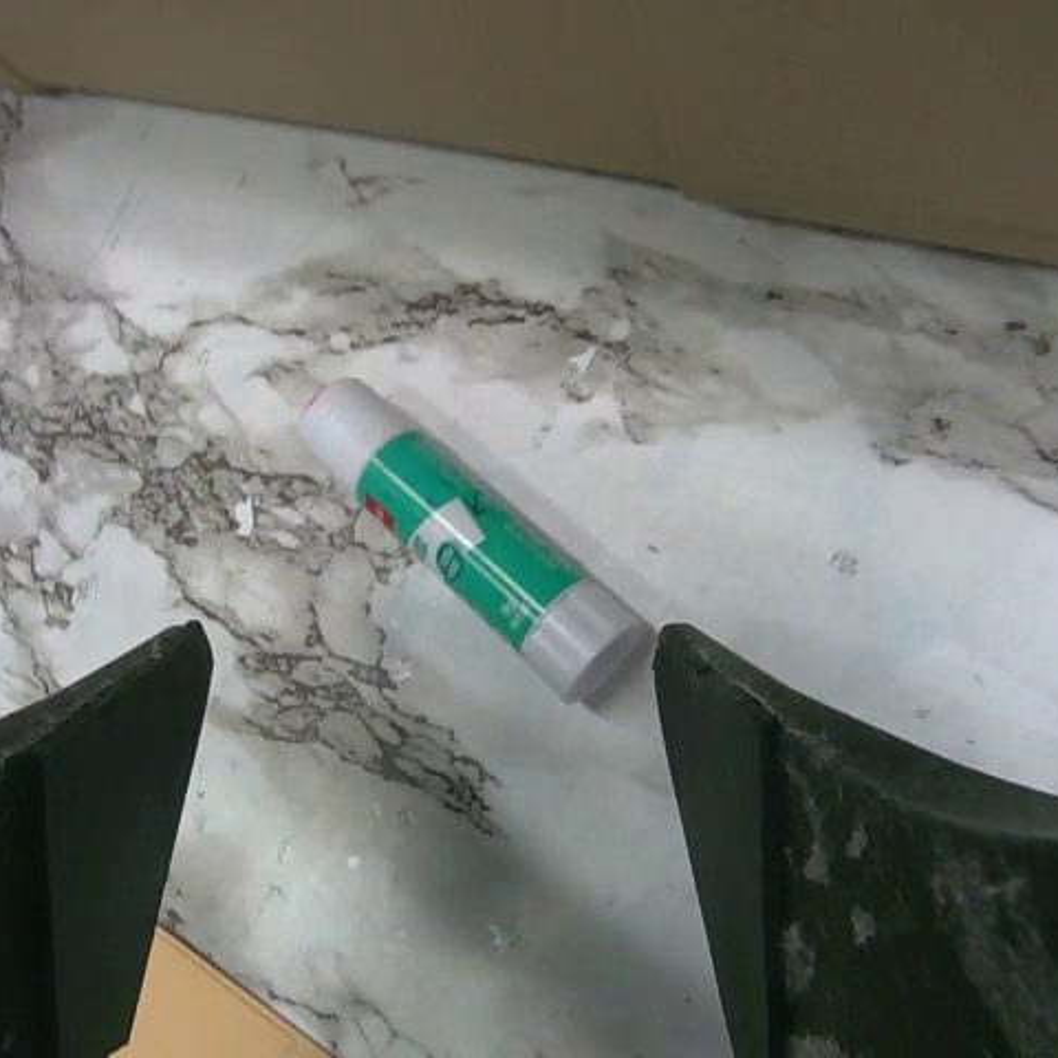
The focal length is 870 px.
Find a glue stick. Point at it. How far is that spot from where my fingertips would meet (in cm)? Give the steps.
Where the fingertips would meet: at (426, 648), depth ≈ 14.9 cm
Glue stick: at (521, 583), depth ≈ 15.4 cm
Ahead = object depth - fingertip depth = 15.4 - 14.9 = 0.5 cm
Right of the fingertips ≈ 1.7 cm
Down from the fingertips ≈ -1.1 cm
Straight-line distance = √(ahead² + right² + down²) = √(0.5² + 1.7² + (-1.1)²) = 2.1 cm
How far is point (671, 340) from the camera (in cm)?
17.5
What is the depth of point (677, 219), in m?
0.180
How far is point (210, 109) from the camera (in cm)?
23.9
